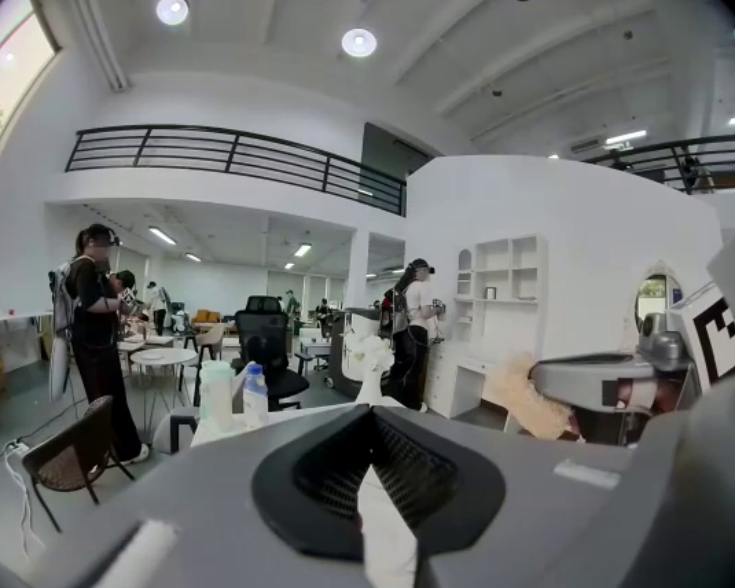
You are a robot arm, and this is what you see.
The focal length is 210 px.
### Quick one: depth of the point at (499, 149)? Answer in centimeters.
About 409.6 cm.

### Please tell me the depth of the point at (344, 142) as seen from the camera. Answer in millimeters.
About 3412 mm.

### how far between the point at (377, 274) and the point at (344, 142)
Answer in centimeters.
About 343.3 cm.

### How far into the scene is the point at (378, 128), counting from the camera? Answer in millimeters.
About 3837 mm.

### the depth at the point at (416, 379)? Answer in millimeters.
About 2030 mm.

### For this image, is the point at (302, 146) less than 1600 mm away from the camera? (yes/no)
No.

